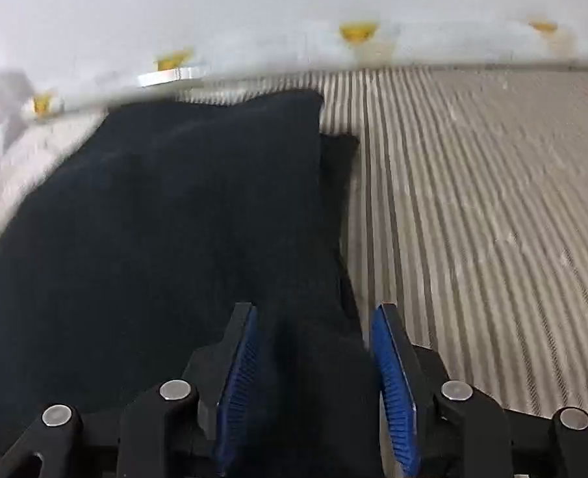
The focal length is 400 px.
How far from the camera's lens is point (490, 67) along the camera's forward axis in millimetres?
409

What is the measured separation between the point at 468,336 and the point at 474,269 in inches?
1.81

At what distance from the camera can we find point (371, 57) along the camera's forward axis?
0.449m

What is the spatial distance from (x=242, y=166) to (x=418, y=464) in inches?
8.44

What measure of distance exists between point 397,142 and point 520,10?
1.075 feet

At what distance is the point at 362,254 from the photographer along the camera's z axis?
24.9 centimetres

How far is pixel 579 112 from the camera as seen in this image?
0.315 metres

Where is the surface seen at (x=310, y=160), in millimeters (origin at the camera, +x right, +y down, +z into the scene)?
(11, -49, 251)

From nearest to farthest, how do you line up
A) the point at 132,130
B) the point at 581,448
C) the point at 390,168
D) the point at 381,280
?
1. the point at 581,448
2. the point at 381,280
3. the point at 390,168
4. the point at 132,130

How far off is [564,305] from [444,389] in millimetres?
159

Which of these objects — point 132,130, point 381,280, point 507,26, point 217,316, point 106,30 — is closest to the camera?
point 217,316

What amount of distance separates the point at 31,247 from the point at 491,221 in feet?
1.009

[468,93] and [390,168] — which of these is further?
[468,93]

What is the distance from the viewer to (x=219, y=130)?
28.4 cm

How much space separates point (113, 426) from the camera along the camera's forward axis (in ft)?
0.236

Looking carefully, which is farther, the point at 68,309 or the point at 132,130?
the point at 132,130

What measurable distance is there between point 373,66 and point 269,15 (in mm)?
158

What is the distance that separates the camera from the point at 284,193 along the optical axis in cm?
23.3

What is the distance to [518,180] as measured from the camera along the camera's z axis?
0.264 meters

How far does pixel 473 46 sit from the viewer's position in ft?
1.350

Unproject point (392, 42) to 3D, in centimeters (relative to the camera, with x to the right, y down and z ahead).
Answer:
(12.0, -24.0, 44.4)

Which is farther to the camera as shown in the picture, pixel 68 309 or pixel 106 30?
pixel 106 30

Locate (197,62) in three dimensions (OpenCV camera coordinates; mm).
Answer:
(-130, -230, 484)
